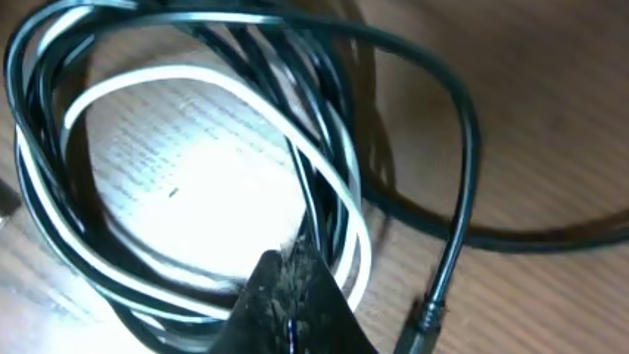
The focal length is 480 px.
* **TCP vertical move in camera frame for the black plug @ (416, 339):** down
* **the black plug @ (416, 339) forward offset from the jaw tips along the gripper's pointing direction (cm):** 3
